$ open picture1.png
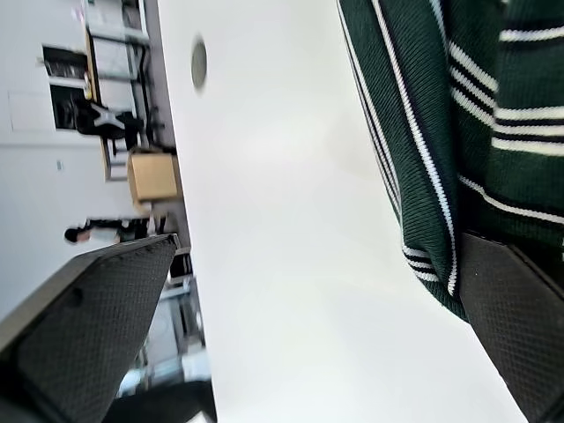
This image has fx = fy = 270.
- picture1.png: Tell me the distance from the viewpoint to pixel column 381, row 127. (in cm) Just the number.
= 9.3
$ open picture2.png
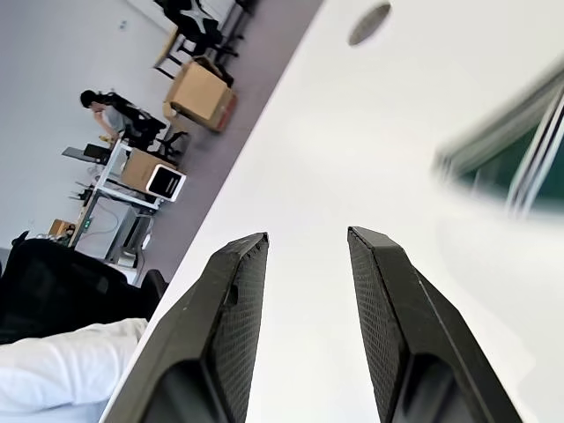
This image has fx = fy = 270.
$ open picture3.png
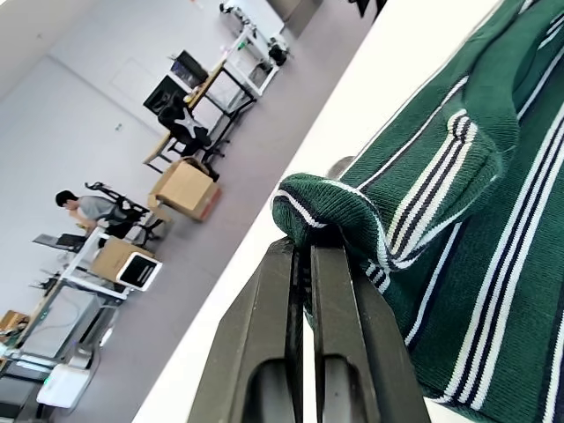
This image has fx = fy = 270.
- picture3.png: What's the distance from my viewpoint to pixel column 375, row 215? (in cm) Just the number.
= 7.8
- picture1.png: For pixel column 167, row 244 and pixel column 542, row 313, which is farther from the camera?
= pixel column 167, row 244
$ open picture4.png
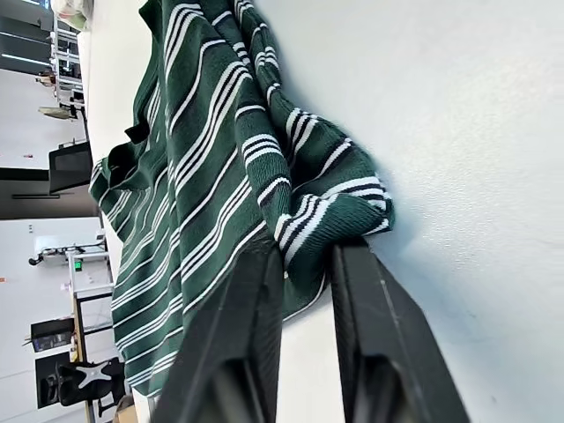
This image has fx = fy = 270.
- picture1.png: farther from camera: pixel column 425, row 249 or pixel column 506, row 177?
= pixel column 425, row 249
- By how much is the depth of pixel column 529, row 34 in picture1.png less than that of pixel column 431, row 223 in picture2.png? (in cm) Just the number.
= 11.2
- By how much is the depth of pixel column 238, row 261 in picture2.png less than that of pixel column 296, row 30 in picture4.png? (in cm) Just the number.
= 4.9
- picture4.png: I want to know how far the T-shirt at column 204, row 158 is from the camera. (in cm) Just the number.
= 15.1
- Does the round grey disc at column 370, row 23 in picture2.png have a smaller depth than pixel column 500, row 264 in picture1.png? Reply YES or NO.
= NO
